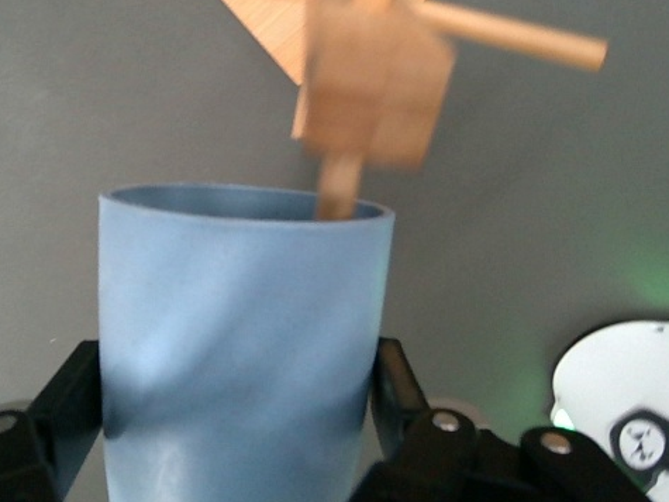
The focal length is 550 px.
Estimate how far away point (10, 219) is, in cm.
54.3
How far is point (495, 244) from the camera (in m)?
0.514
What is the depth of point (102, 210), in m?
0.126
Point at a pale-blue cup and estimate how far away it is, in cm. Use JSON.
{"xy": [240, 305], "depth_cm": 10.9}
